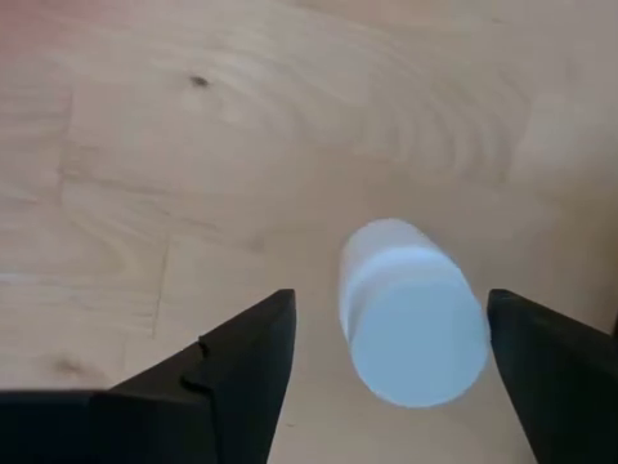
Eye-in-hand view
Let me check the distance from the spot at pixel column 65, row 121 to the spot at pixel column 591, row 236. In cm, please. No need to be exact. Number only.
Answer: 22
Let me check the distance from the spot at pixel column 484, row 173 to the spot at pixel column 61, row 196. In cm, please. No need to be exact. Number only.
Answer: 17
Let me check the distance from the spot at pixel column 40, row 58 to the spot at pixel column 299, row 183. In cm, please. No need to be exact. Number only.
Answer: 10
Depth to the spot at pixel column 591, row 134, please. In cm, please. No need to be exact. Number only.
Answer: 16
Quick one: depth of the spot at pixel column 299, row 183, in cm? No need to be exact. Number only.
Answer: 17
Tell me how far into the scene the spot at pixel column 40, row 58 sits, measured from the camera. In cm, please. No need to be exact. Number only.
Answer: 16
